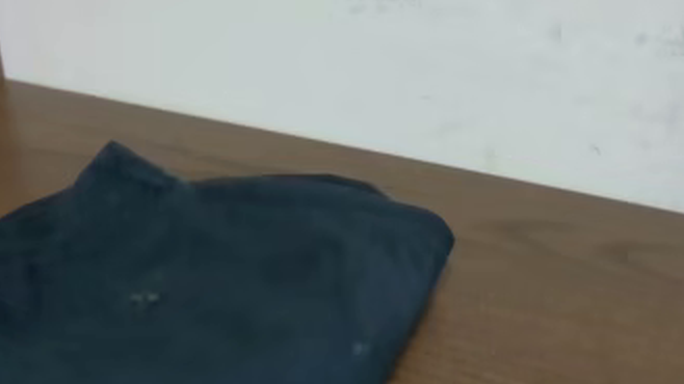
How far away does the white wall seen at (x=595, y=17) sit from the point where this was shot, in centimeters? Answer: Somewhere near 54.0 centimetres.
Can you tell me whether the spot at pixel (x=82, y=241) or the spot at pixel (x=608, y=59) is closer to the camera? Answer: Going with the spot at pixel (x=82, y=241).
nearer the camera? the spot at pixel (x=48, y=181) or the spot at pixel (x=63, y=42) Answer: That's the spot at pixel (x=48, y=181).
